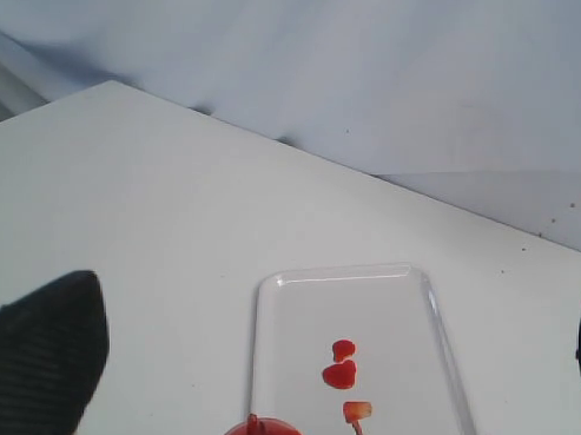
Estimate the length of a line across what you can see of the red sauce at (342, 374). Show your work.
Actual size ≈ 3.1 cm
Endpoints: (322, 374), (355, 374)
Size in the image = 355 − 322 = 33 px
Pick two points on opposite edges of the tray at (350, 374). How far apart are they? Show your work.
Actual size ≈ 19.5 cm
Endpoints: (252, 374), (459, 374)
Size in the image = 459 − 252 = 207 px
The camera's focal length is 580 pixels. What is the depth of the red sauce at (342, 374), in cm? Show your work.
Distance = focal length × actual size ÷ size in the image = 580 × 3.1 ÷ 33 = 54.5 cm
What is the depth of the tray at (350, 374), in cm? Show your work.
Distance = focal length × actual size ÷ size in the image = 580 × 19.5 ÷ 207 = 54.6 cm
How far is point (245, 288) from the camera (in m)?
0.657
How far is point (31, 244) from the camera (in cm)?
72.9
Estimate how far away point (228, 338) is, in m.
0.595
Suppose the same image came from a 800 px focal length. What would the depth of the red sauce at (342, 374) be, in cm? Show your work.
Distance = focal length × actual size ÷ size in the image = 800 × 3.1 ÷ 33 = 75.2 cm
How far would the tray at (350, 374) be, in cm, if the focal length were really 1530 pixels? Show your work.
Distance = focal length × actual size ÷ size in the image = 1530 × 19.5 ÷ 207 = 144.1 cm
